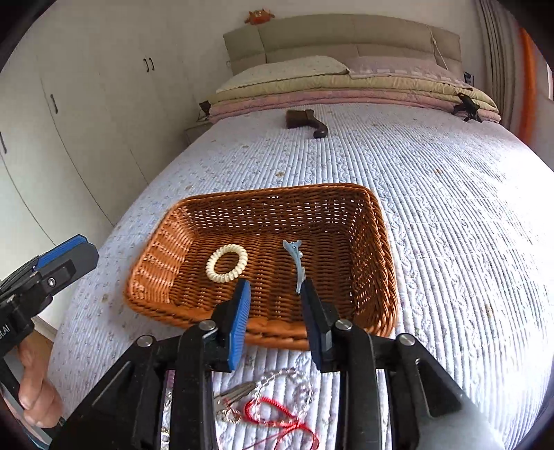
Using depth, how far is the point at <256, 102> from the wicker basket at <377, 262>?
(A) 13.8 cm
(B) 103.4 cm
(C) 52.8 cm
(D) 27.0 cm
(B) 103.4 cm

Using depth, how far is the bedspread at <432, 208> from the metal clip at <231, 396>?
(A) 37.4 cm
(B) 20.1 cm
(A) 37.4 cm

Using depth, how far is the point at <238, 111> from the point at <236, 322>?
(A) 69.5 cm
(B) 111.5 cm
(B) 111.5 cm

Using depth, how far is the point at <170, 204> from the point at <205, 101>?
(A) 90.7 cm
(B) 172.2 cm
(B) 172.2 cm

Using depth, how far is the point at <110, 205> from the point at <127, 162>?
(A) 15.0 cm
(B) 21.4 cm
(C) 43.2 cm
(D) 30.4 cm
(D) 30.4 cm

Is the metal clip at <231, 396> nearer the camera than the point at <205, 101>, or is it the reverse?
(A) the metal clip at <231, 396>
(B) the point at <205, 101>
(A) the metal clip at <231, 396>

